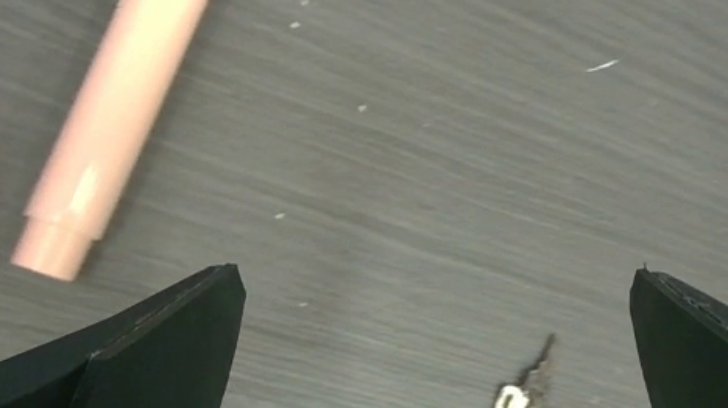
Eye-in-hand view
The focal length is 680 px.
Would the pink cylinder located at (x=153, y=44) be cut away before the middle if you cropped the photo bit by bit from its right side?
No

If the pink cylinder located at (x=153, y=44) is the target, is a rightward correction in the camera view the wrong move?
Yes

